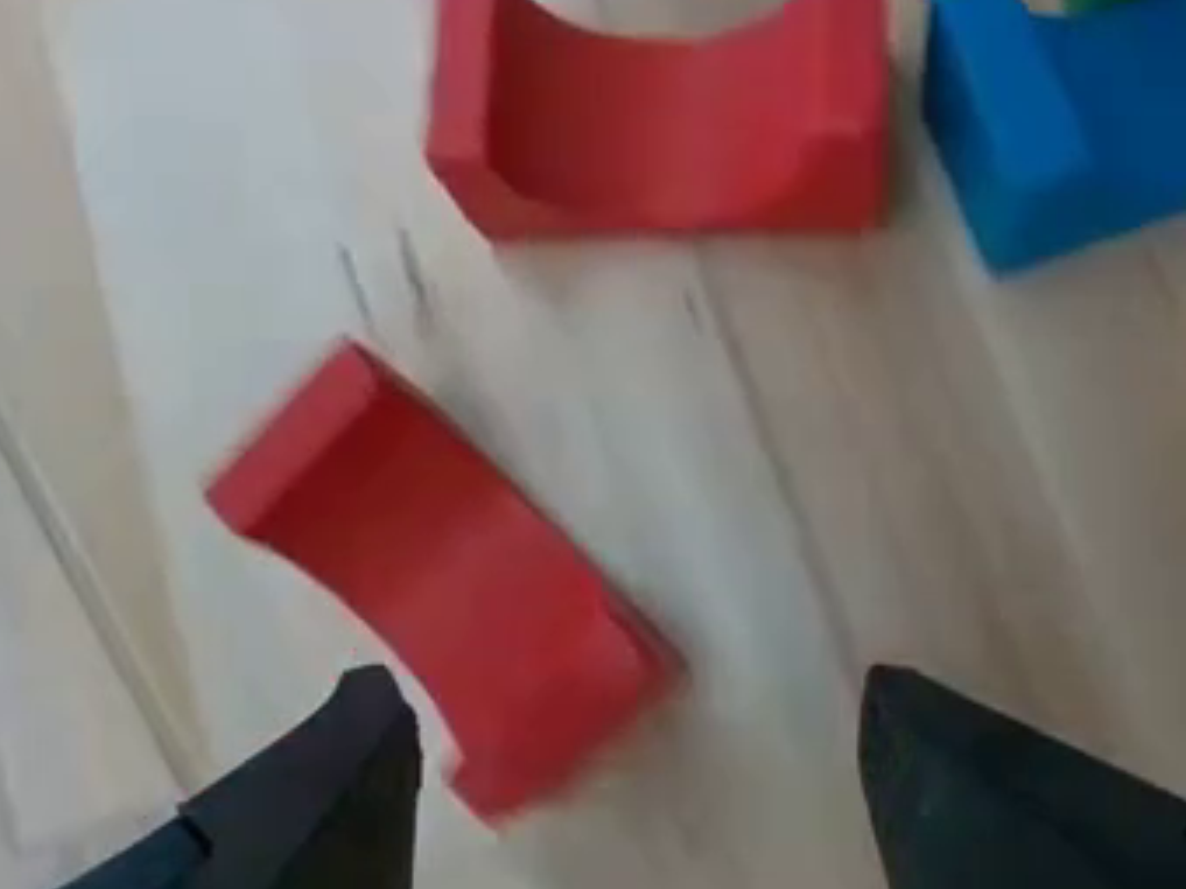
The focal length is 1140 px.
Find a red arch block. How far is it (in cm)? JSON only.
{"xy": [439, 575], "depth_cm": 16.2}
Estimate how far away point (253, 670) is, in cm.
18.1
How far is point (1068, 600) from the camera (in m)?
0.150
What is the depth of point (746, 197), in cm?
15.9
